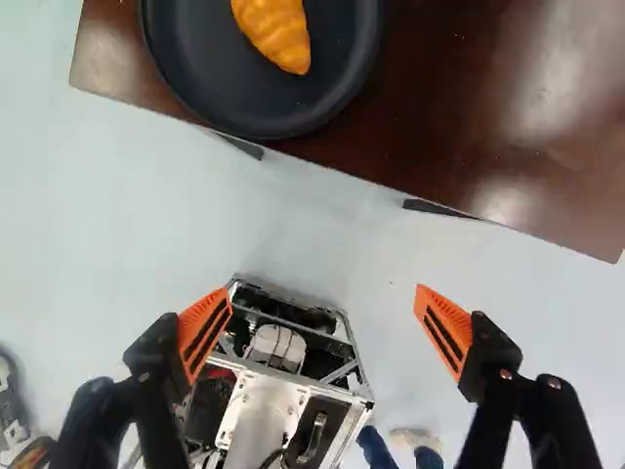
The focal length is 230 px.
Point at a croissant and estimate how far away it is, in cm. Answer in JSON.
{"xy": [276, 35], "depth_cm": 22.0}
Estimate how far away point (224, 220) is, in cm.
95.1
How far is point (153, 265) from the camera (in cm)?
98.5
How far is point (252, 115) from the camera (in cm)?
26.6
